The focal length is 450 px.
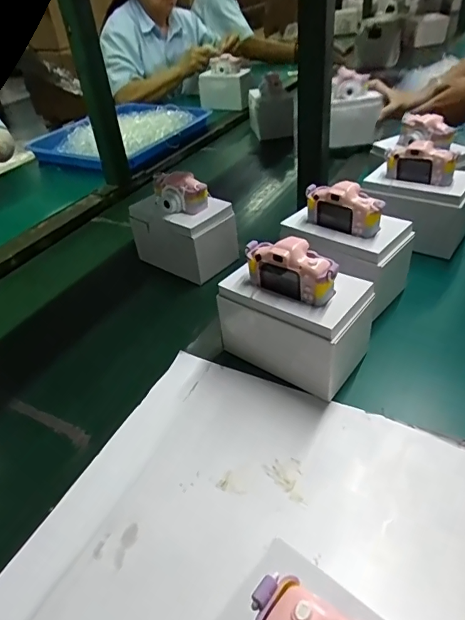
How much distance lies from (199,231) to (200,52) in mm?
1024

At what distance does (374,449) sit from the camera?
41.5 centimetres

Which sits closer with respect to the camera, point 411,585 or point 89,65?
point 411,585

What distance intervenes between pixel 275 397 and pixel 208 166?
89.2 centimetres

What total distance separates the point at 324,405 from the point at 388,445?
0.073 m

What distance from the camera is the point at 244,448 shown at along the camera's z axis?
429mm

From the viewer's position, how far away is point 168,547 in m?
0.363

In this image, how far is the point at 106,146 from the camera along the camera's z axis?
3.038 feet

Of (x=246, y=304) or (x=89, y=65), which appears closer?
(x=246, y=304)

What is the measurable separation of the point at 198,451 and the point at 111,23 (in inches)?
59.42

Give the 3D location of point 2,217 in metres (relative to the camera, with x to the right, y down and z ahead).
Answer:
(-0.537, -0.216, 1.053)

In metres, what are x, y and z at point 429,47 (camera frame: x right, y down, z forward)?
(0.795, -1.060, 1.817)

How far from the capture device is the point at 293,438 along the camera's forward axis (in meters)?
0.431

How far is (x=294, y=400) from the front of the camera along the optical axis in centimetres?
47.2

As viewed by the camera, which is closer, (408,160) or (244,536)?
(244,536)

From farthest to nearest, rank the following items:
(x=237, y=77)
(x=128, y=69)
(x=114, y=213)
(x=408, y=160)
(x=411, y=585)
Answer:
(x=128, y=69)
(x=237, y=77)
(x=114, y=213)
(x=408, y=160)
(x=411, y=585)

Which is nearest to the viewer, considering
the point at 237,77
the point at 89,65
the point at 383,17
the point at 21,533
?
the point at 21,533

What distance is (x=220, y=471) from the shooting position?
413mm

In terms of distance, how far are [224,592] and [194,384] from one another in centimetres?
21.6

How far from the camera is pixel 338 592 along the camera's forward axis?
24.3cm

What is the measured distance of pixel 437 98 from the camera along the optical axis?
82.5cm

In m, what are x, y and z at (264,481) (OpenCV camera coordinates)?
(0.029, 0.153, 0.401)

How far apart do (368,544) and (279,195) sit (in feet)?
2.211
